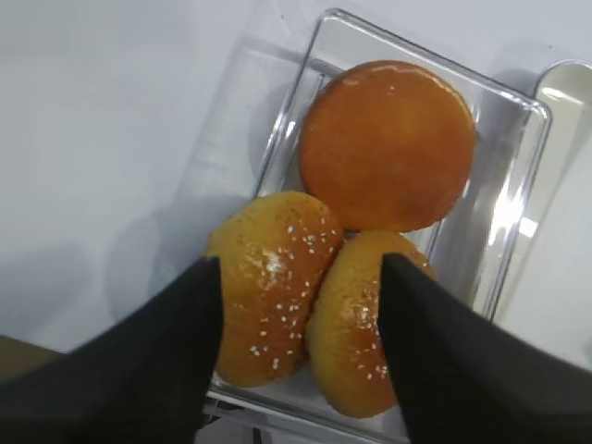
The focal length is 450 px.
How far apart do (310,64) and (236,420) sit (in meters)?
0.209

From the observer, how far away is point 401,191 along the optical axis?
0.243 m

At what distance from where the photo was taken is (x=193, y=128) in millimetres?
257

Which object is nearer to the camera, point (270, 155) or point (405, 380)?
point (405, 380)

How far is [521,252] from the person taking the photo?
0.285 m

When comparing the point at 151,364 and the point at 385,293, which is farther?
the point at 385,293

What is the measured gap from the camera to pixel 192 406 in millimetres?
94

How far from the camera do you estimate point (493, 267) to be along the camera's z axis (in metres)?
0.281

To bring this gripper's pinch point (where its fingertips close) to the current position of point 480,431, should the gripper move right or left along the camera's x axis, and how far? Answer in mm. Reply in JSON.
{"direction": "right", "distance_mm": 23}

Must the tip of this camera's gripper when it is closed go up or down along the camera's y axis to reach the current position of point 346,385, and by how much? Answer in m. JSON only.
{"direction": "down", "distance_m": 0.052}

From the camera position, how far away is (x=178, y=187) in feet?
0.835

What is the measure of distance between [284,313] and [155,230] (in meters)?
0.098

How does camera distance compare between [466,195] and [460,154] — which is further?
[466,195]

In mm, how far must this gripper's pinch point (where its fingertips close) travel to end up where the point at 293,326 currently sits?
81

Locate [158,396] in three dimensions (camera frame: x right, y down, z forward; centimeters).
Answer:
(-2.2, 3.1, 7.2)

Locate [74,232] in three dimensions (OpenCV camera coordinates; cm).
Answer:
(-12.0, 1.6, 24.5)

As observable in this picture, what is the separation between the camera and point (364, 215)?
243 millimetres

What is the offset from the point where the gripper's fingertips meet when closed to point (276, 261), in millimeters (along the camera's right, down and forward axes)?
(-10, -3, 69)

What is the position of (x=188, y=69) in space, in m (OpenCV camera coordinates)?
(-0.062, -0.075, 0.259)

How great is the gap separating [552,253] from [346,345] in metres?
0.171

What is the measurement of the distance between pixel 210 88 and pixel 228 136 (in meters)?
0.029

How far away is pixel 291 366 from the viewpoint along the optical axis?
20.7cm

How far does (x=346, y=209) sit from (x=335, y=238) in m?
0.029

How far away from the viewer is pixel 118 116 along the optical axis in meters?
0.252

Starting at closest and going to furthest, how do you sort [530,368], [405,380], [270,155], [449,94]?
[530,368], [405,380], [449,94], [270,155]

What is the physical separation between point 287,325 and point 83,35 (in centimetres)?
19.1

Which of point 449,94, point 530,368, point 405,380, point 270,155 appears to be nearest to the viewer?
point 530,368
